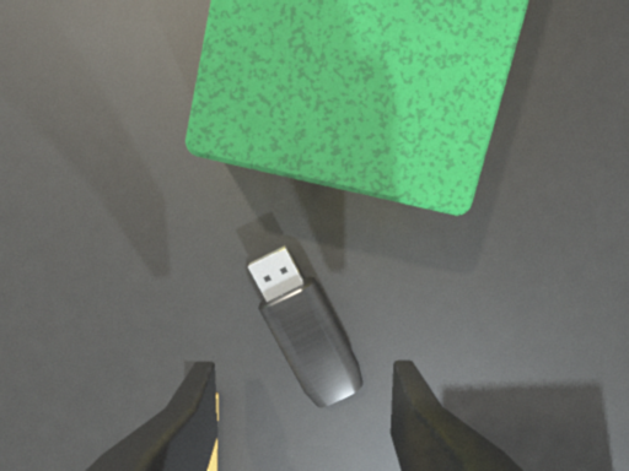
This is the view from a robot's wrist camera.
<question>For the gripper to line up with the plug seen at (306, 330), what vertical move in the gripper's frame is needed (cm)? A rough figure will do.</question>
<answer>up: 1 cm</answer>
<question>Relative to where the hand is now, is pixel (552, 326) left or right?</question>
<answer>right</answer>
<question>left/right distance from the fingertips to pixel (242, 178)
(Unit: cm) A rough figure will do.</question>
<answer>left: 2 cm</answer>
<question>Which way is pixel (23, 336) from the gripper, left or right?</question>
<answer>left</answer>
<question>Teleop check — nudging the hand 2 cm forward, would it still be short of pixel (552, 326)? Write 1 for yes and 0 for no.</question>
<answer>1</answer>
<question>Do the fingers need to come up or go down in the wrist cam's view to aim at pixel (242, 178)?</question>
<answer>up</answer>
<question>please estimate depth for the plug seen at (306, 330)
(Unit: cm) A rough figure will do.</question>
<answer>approximately 14 cm</answer>
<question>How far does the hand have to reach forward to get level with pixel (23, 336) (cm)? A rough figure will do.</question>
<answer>approximately 3 cm</answer>
